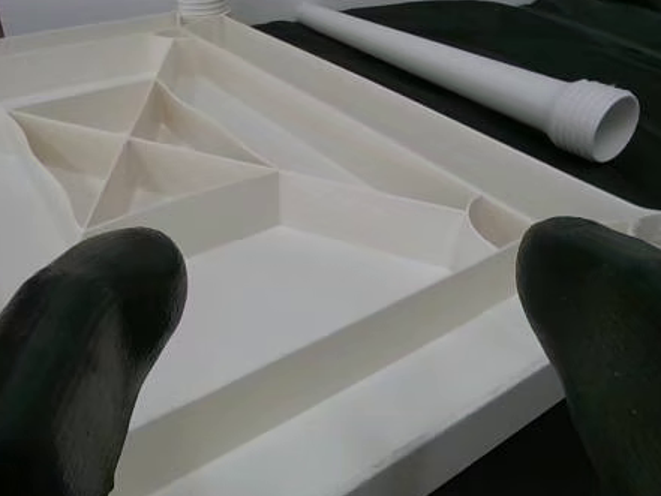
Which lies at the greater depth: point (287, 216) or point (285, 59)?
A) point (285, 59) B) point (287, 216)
A)

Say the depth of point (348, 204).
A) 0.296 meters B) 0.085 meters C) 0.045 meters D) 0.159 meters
A)

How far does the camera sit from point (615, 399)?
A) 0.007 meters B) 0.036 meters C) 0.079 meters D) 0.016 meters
C)

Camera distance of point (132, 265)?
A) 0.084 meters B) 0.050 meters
A)

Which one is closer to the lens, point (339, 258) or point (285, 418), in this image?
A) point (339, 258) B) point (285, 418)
B)

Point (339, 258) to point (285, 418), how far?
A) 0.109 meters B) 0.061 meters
A)

